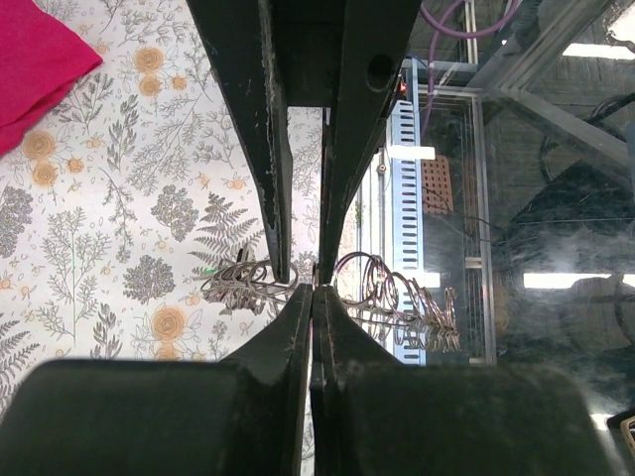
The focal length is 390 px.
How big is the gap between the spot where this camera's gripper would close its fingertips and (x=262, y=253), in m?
0.344

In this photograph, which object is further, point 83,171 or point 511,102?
point 511,102

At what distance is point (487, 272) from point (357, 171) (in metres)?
0.434

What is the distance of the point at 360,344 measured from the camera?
0.281ft

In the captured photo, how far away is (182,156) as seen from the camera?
0.502 meters

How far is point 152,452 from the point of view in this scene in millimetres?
29

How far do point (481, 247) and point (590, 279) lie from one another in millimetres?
155

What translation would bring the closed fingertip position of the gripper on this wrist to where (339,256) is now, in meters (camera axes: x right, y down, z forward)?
(0.029, -0.002, 0.356)

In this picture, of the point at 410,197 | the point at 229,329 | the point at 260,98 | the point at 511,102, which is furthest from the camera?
the point at 511,102

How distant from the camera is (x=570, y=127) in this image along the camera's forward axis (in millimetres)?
554

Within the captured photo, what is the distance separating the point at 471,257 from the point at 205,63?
1.462ft

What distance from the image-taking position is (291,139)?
518 mm

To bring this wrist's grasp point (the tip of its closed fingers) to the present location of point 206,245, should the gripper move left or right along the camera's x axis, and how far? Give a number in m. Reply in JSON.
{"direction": "left", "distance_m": 0.138}

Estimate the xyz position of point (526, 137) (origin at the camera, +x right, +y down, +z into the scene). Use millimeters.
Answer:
(294, -152, 545)

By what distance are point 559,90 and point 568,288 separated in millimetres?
293

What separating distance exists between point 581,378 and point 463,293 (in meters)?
0.183

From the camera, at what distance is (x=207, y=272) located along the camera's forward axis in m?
0.477

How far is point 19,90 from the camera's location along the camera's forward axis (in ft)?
1.580

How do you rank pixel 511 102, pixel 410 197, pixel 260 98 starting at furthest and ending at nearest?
1. pixel 511 102
2. pixel 410 197
3. pixel 260 98

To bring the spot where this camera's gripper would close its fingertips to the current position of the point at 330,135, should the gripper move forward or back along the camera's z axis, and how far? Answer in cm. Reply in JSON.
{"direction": "back", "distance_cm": 2.8}

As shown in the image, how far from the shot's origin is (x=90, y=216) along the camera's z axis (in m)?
0.479

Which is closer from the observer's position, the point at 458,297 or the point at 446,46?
the point at 458,297

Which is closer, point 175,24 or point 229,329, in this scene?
point 229,329

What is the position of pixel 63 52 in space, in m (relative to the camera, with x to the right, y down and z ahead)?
(-0.335, -0.251, 0.498)

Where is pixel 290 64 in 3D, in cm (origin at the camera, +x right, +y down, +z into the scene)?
(-1.0, -6.0, 13.0)

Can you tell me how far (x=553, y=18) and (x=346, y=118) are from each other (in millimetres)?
667

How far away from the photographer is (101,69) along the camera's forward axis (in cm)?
51.7
